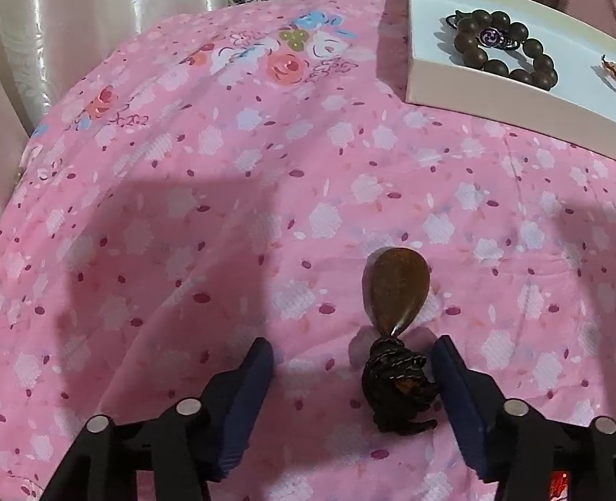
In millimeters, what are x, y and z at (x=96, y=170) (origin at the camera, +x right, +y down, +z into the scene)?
(-137, -51, 175)

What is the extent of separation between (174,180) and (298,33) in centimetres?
14.9

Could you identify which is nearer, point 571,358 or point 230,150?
point 571,358

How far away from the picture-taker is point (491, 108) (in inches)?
6.57

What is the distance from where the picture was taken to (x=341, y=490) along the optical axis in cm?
9.4

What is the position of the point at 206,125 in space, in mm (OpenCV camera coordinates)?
(-57, -68, 166)

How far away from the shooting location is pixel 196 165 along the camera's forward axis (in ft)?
0.53

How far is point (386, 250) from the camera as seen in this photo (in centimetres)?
13.4

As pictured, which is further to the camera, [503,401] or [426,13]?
[426,13]

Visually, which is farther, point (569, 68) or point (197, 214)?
point (569, 68)

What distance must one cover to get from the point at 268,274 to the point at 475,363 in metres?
0.09

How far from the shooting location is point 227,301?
12.5 cm

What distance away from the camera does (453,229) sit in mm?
140

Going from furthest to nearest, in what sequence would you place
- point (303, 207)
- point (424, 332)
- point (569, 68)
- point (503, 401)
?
point (569, 68) → point (303, 207) → point (424, 332) → point (503, 401)

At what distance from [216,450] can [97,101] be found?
280 millimetres

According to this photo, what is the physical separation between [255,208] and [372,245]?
0.171 feet

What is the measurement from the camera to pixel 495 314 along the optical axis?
11.9 centimetres

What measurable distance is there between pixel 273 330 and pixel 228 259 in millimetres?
32

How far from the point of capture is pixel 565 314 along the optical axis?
114mm

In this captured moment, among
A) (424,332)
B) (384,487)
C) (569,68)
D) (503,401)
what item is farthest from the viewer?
(569,68)

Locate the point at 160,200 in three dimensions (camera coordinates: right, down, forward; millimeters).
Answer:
(-73, -25, 149)

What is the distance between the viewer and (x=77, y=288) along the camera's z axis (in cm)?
12.2

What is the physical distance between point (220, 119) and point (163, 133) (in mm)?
34
